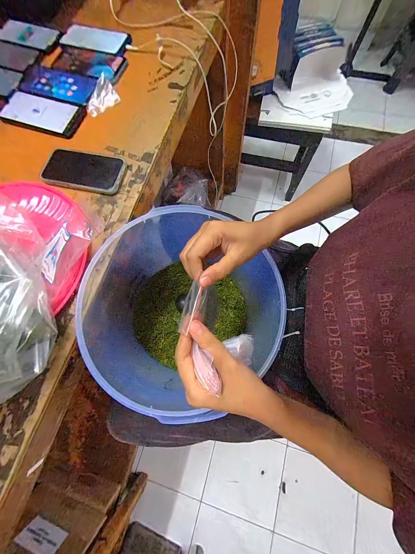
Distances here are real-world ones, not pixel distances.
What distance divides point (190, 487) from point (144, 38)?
5.033 ft

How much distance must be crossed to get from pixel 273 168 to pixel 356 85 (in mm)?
767

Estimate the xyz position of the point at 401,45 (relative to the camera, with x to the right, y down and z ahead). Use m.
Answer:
(1.095, -1.306, 1.161)

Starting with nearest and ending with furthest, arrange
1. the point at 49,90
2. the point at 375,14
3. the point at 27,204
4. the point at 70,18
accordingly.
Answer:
the point at 27,204
the point at 49,90
the point at 70,18
the point at 375,14

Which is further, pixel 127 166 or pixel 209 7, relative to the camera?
pixel 209 7

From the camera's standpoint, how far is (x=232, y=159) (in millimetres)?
1074

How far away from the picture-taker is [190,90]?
44.3 centimetres

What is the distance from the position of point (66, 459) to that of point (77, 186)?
0.98 metres

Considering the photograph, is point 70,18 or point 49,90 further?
point 70,18

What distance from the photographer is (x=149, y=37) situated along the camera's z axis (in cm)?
47.5

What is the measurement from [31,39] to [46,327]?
69.1 centimetres

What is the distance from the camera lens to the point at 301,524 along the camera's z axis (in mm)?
872

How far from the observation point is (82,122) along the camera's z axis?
413mm

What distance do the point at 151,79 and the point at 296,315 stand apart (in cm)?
55.8

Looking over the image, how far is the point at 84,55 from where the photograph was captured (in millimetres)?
454

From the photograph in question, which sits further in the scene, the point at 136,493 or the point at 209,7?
the point at 136,493

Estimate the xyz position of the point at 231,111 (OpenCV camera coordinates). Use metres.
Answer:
(0.095, -0.666, 0.829)

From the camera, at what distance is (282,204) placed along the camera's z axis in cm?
126.6

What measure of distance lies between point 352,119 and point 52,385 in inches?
76.93

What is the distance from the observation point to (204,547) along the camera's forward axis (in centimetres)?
83.1

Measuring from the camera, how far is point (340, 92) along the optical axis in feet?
2.63

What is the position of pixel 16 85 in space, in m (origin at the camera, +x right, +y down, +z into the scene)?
(-0.402, -0.403, 0.434)

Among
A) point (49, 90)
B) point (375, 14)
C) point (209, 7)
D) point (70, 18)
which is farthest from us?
point (375, 14)
